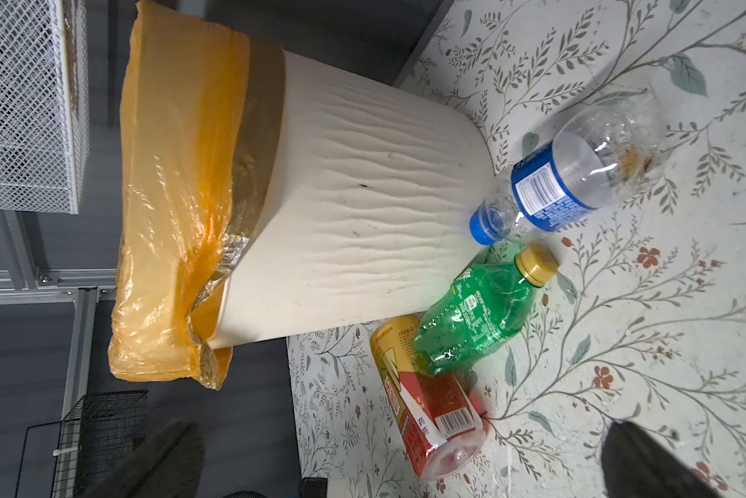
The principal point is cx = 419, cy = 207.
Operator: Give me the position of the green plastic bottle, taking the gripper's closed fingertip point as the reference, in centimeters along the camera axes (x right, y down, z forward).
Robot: (6.0, 4.5, 27.1)
